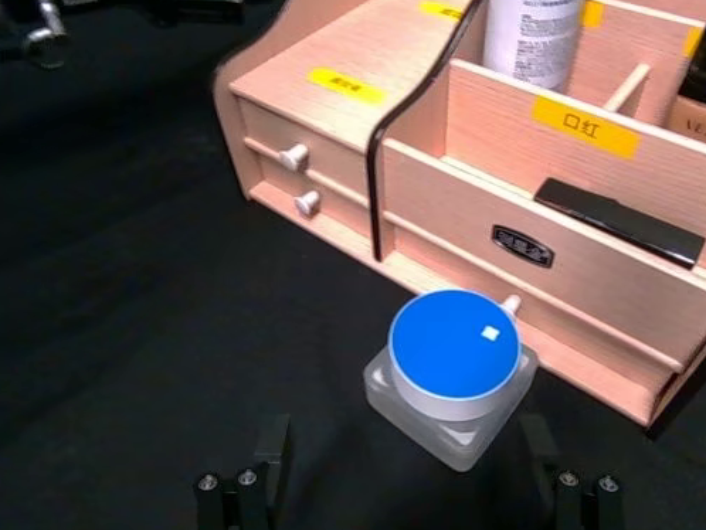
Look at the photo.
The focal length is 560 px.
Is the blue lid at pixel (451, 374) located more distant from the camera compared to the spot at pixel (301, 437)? no
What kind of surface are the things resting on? A black cloth-like surface
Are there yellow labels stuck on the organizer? Yes, there are yellow labels on the organizer.
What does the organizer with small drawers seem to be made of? Light-colored wood
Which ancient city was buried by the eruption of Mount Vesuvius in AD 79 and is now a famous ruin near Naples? Pompeii was buried by the eruption of Mount Vesuvius in AD 79.
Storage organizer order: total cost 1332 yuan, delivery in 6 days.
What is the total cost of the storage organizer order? The total cost is 1332 yuan.
